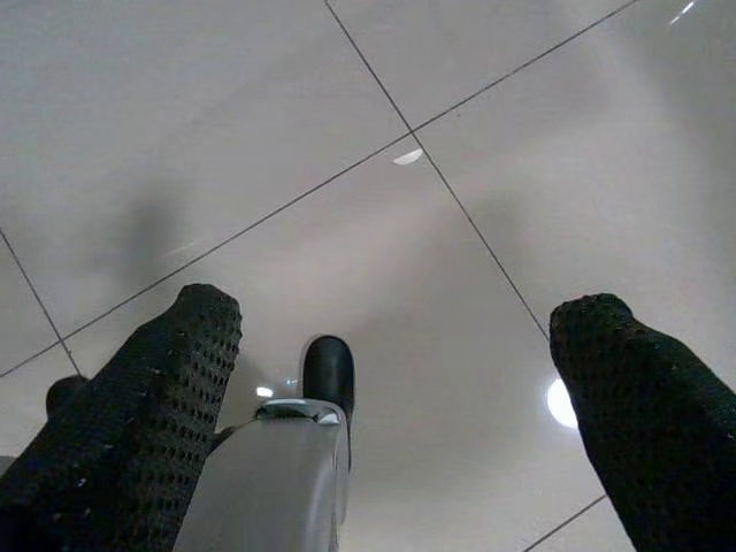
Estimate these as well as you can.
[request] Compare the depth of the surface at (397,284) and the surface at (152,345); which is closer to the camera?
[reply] the surface at (152,345)
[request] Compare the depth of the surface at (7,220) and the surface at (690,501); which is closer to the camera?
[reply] the surface at (690,501)
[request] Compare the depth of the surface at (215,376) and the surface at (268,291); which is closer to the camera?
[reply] the surface at (215,376)
